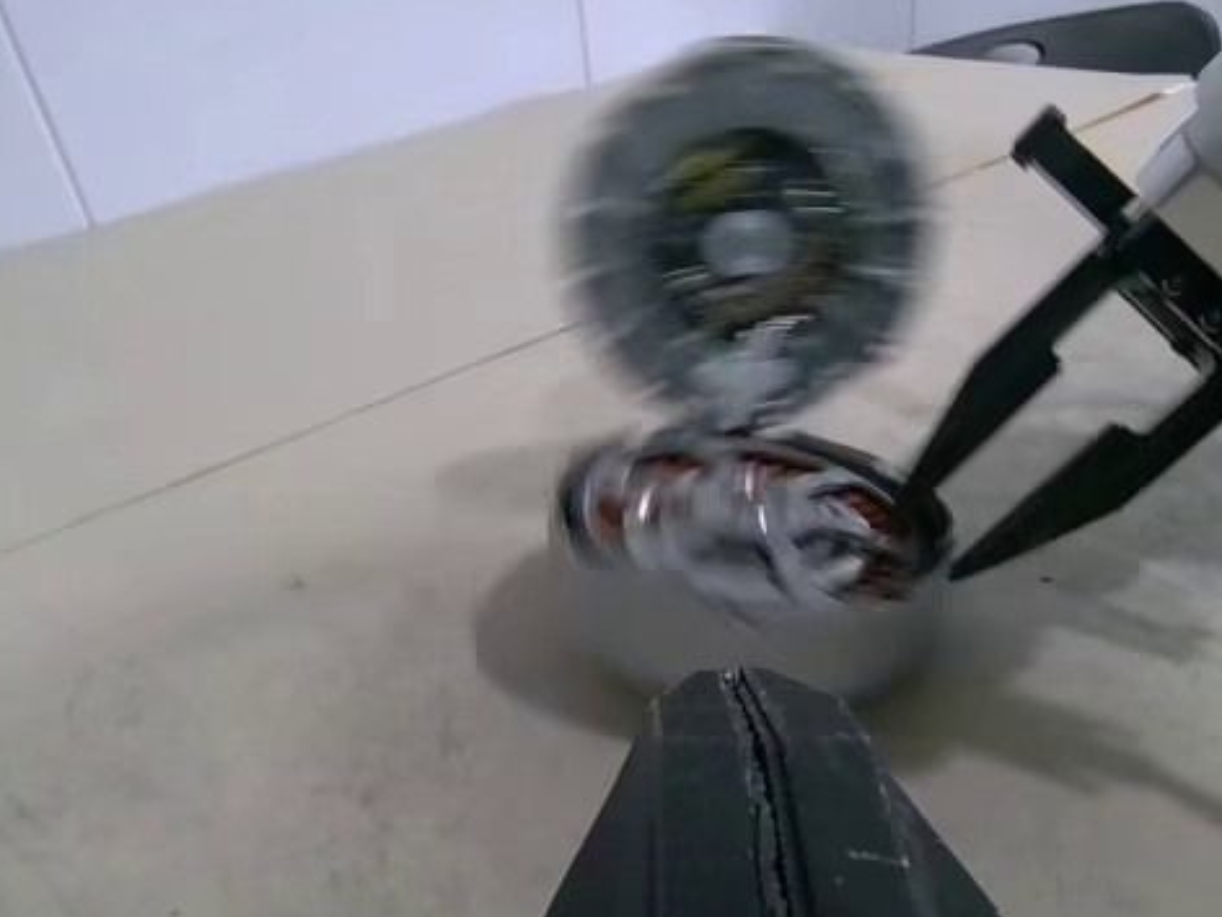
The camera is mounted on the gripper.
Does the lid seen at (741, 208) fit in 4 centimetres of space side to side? nope
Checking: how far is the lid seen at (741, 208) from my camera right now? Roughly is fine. I'd estimate 22 centimetres.
